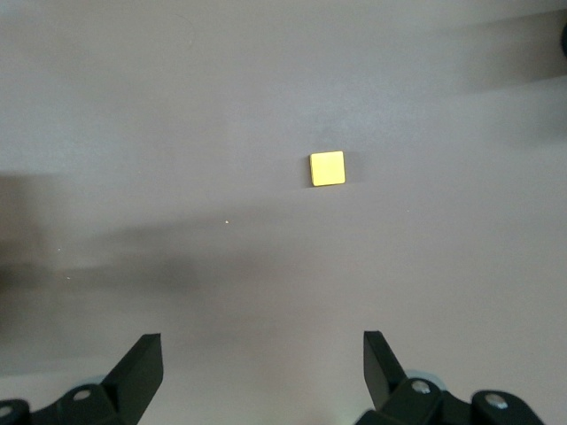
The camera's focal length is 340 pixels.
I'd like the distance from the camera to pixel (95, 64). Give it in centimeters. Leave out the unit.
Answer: 55.7
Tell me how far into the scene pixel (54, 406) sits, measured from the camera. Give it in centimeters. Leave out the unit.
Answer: 10.3
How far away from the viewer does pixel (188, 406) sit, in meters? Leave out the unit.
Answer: 0.655
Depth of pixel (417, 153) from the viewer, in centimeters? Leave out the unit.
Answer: 56.3
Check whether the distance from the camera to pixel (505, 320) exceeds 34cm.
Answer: Yes.
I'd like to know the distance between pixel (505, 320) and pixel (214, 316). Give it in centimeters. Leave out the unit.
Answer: 52.0
